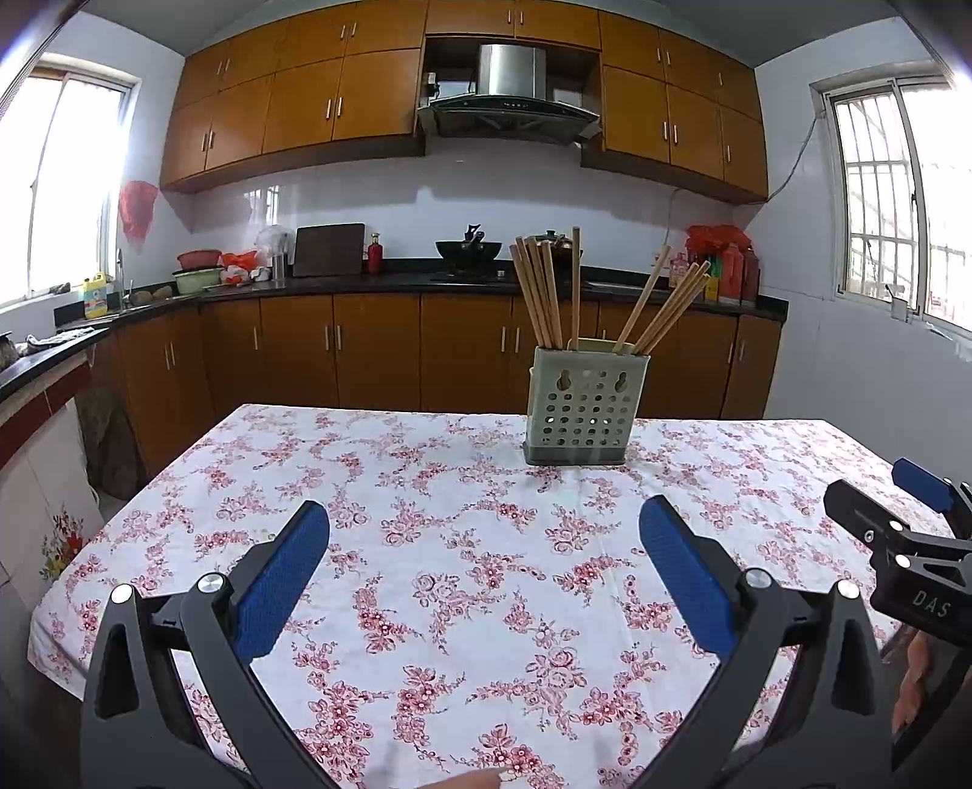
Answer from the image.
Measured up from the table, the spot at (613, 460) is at 0.0 centimetres.
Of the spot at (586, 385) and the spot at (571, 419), the spot at (571, 419) is lower.
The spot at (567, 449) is 2.0 centimetres above the table.
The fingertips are 15.1 centimetres off the table.
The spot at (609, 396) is 9.0 centimetres above the table.
